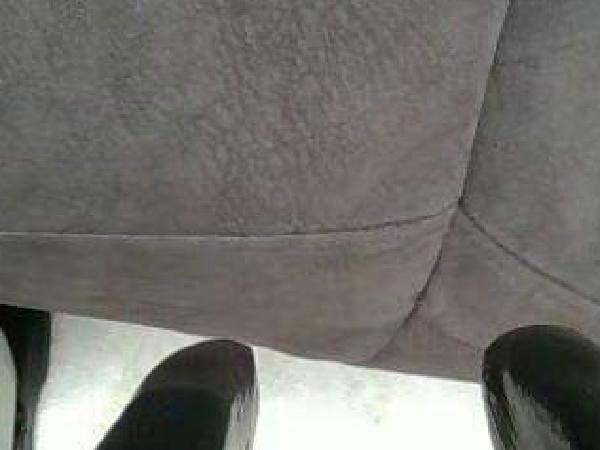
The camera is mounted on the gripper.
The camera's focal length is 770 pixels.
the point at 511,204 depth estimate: 243 millimetres
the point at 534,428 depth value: 79 millimetres
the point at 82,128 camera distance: 204 millimetres
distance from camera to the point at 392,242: 251 millimetres
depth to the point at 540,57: 226 millimetres
